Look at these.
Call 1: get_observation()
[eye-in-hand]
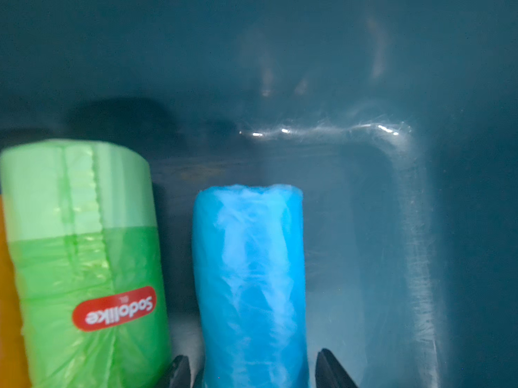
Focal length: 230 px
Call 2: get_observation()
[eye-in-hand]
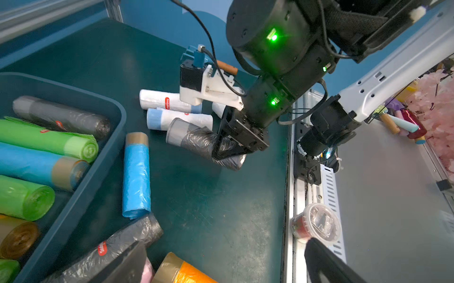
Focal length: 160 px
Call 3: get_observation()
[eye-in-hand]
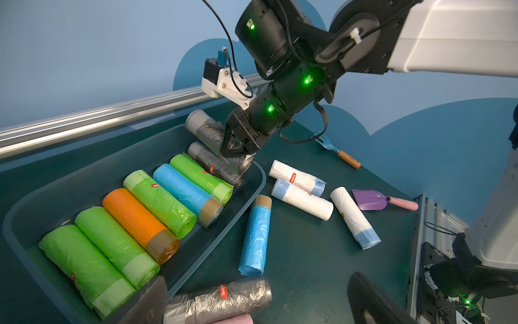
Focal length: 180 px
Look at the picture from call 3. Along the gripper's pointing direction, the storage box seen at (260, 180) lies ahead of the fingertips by 27.6 cm.
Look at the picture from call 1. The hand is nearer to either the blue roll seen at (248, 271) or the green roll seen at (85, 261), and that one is the blue roll.
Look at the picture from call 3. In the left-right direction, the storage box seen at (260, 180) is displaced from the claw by 1.2 cm right.
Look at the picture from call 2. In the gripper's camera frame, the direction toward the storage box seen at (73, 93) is up.
